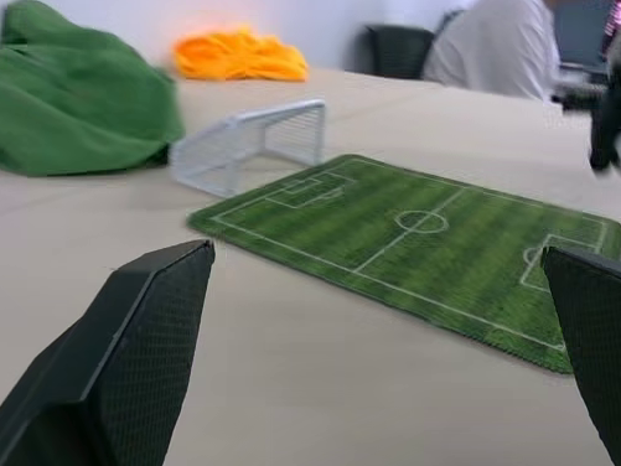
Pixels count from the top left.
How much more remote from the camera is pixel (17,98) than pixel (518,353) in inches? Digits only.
7.9
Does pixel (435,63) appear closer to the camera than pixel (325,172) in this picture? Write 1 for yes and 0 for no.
0
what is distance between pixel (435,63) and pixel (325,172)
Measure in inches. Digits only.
34.3
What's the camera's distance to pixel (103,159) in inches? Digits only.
14.5
